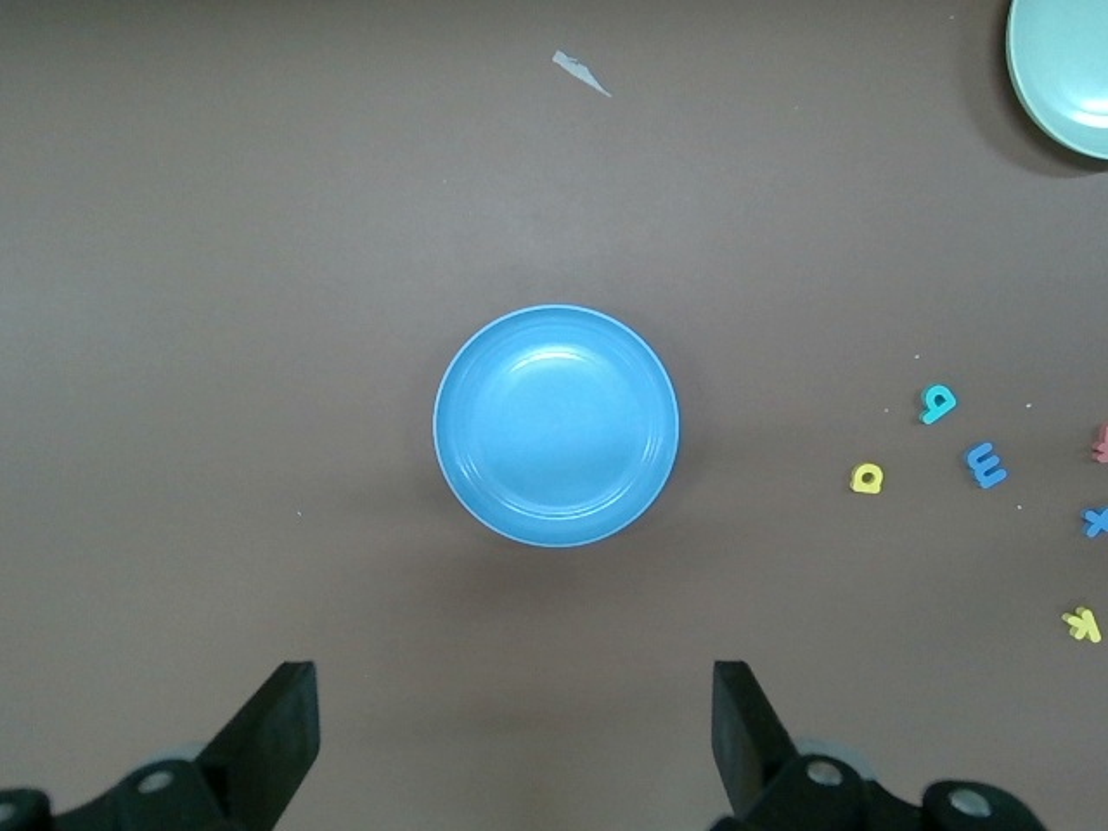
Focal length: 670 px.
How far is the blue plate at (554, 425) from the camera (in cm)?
53.9
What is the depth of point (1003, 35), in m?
0.52
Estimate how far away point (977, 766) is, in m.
0.61
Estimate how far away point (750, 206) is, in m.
0.54
